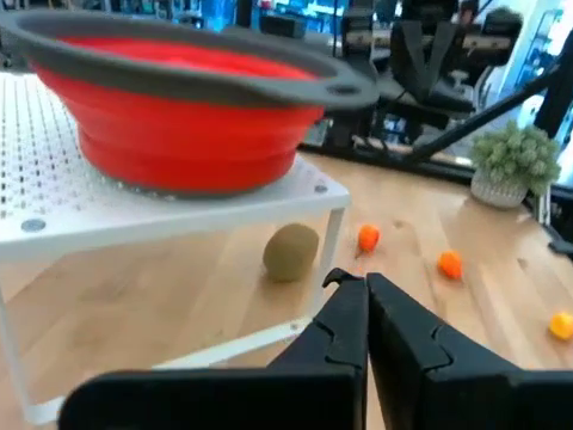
Q: So how far away from us is pixel (251, 142) in this picture?
A: 21.0 cm
Q: How much distance lies between pixel (73, 35) and pixel (251, 142), point to point?
A: 16.3 cm
Q: the depth at pixel (73, 35)?
A: 27.5 cm
Q: distance camera pixel (222, 252)
A: 43.0 cm
